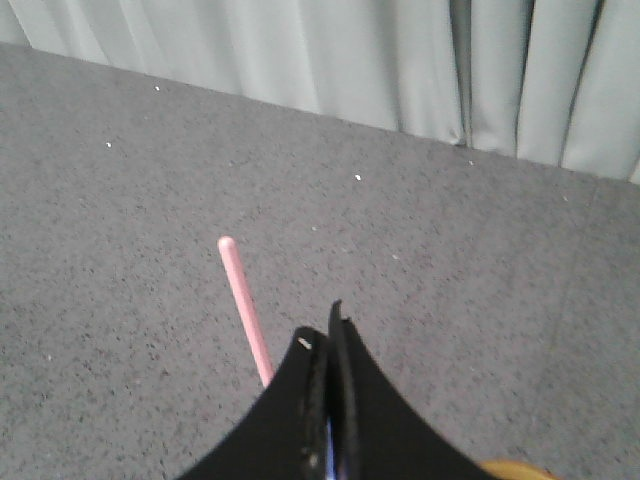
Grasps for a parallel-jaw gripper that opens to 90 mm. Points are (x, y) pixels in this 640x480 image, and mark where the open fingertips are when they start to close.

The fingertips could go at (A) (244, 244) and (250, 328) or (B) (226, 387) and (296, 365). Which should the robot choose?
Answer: A

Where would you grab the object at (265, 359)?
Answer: [[198, 303], [281, 285]]

